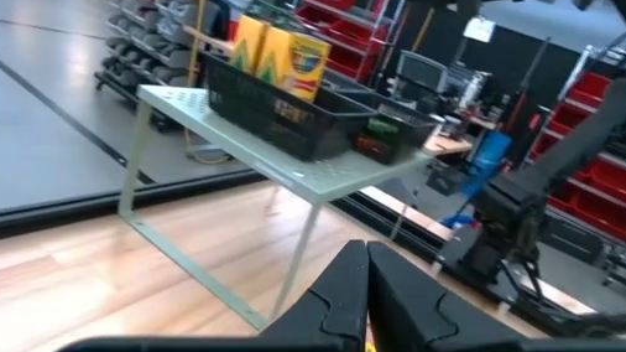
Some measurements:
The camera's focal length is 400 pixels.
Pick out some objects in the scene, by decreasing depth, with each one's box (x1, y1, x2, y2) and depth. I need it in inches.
1. red plastic bin: [327, 47, 375, 82]; 163.4 in
2. red plastic bin: [328, 20, 387, 53]; 163.0 in
3. computer monitor: [397, 51, 448, 94]; 105.3 in
4. black plastic basket: [339, 90, 438, 164]; 17.3 in
5. yellow crayon box: [256, 27, 330, 102]; 15.0 in
6. yellow crayon box: [229, 15, 270, 74]; 14.8 in
7. black plastic basket: [204, 55, 375, 161]; 13.6 in

